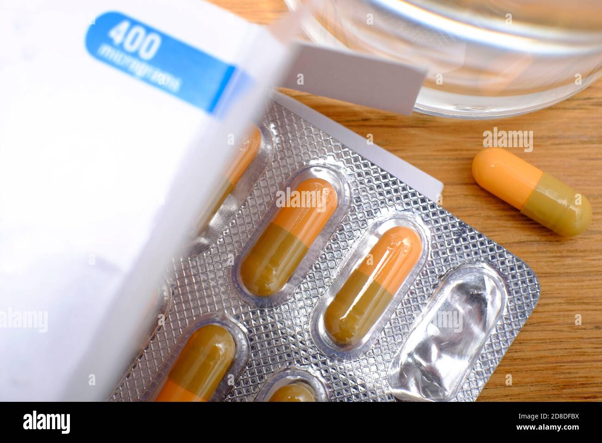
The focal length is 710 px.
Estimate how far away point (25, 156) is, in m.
0.069
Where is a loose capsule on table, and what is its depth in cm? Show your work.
Location: (531, 191)
Edge pixels: (475, 157), (588, 224)
Apparent size = √((588 - 475)² + (224 - 157)²) = 131 px
Physical size ≈ 1.8 cm
Distance = focal length × physical size / apparent size = 710 × 1.8 / 131 = 9.8 cm
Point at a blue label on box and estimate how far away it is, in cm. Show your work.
Location: (165, 62)
Edge pixels: (88, 29), (238, 94)
Apparent size = √((238 - 88)² + (94 - 29)²) = 163 px
Physical size ≈ 1.6 cm
Distance = focal length × physical size / apparent size = 710 × 1.6 / 163 = 7.0 cm
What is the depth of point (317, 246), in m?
0.093
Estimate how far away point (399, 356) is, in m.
0.092
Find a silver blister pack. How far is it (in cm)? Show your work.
Location: (340, 243)
Edge pixels: (168, 276), (536, 303)
Apparent size = √((536 - 168)² + (303 - 276)²) = 369 px
Physical size ≈ 4.8 cm
Distance = focal length × physical size / apparent size = 710 × 4.8 / 369 = 9.2 cm
